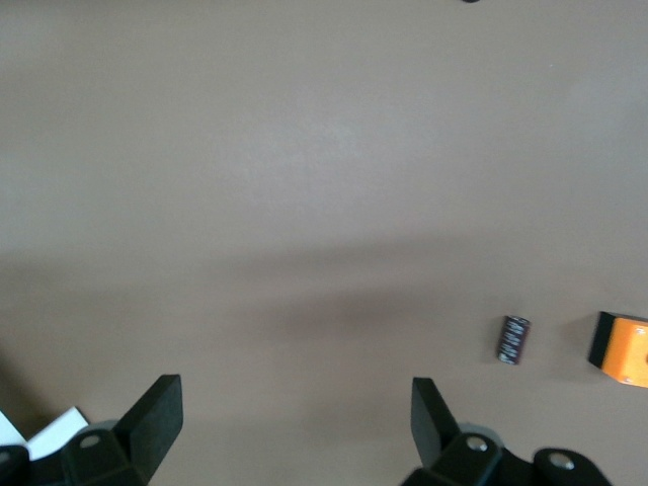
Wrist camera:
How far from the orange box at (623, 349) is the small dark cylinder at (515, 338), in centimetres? 12.7 cm
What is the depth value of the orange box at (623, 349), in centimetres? 49.7 cm
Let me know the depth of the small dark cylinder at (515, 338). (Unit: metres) 0.527 m
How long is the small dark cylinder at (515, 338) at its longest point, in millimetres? 64 mm
